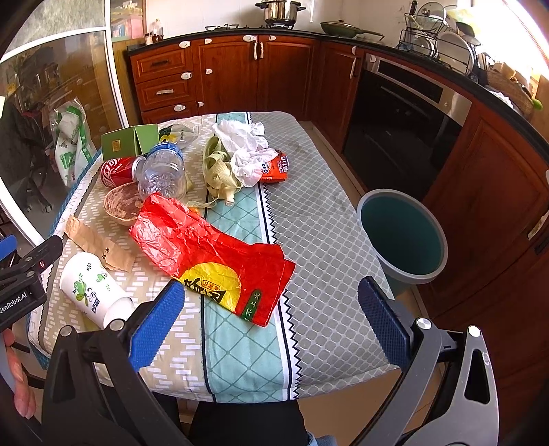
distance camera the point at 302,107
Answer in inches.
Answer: 54.2
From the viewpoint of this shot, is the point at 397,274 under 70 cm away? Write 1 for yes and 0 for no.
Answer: 1
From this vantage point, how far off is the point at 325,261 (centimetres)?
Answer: 25.6
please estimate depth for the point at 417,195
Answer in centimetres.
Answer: 62.2
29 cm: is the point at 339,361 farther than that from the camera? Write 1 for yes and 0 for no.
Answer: 0
